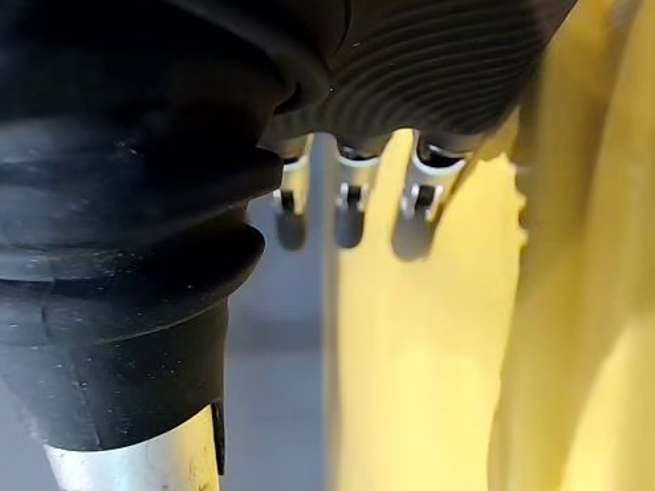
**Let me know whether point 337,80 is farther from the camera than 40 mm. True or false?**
True.

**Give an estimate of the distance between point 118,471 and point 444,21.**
Approximately 109 mm.

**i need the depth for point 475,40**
Approximately 85 mm.

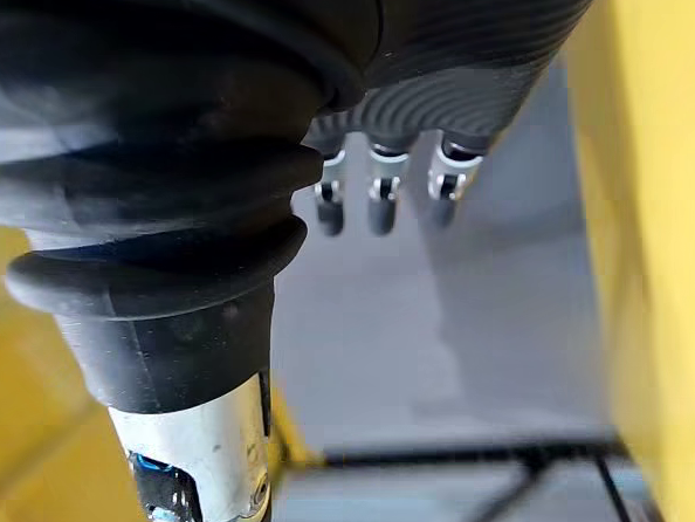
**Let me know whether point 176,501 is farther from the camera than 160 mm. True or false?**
False.

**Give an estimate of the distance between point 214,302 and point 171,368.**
Approximately 22 mm.

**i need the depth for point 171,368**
Approximately 78 mm.

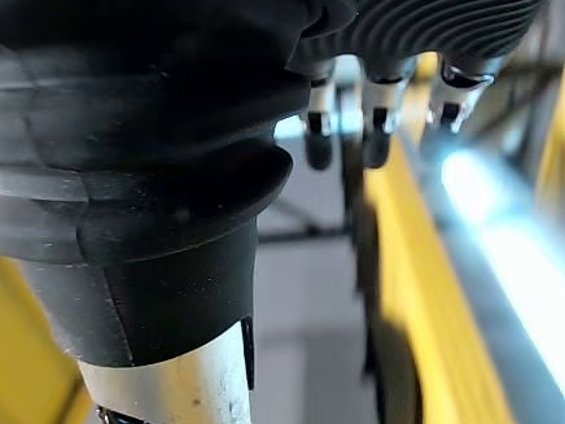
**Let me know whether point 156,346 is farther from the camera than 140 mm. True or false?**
False.

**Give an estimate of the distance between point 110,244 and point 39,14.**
Approximately 33 mm.

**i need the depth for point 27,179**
Approximately 63 mm.

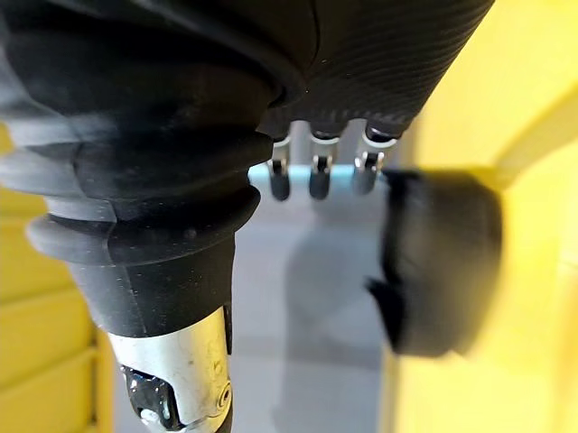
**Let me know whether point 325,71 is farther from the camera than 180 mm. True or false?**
False.

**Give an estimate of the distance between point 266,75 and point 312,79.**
Approximately 24 mm.

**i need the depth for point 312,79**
Approximately 80 mm.

